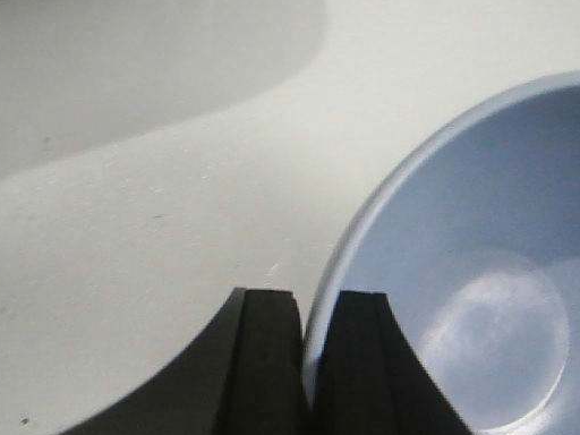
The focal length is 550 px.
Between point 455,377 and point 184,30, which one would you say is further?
point 184,30

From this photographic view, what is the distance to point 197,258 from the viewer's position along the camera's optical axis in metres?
0.29

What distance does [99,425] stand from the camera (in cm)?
7.2

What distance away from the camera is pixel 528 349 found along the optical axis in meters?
0.16

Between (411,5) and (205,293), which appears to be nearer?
(205,293)

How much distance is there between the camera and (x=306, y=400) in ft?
0.31

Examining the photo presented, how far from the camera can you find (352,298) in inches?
4.46

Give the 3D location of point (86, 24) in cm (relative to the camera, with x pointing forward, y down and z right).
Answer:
(30.5, -10.5, -11.0)

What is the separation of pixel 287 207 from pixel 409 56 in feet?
0.38

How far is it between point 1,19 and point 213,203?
0.15 meters

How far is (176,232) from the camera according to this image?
291mm

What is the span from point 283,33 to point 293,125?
0.179ft

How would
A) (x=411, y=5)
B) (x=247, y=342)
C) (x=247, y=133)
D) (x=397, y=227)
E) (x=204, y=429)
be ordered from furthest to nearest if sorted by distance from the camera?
(x=411, y=5) > (x=247, y=133) > (x=397, y=227) > (x=247, y=342) > (x=204, y=429)

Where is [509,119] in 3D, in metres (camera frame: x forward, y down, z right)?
(0.128, -0.023, 0.051)

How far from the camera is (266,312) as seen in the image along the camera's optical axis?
0.355ft

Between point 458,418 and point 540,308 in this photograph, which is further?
point 540,308

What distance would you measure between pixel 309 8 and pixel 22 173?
0.18 m

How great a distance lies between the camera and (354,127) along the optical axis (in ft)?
1.02

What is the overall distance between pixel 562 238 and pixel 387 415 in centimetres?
10.2

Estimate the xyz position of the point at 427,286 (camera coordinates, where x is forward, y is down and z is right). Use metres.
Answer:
(0.152, 0.019, 0.038)

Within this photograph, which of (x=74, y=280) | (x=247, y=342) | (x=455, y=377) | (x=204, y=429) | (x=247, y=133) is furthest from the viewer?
(x=247, y=133)

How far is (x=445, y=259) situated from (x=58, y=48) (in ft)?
0.81

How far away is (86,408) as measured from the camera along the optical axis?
27.6 centimetres
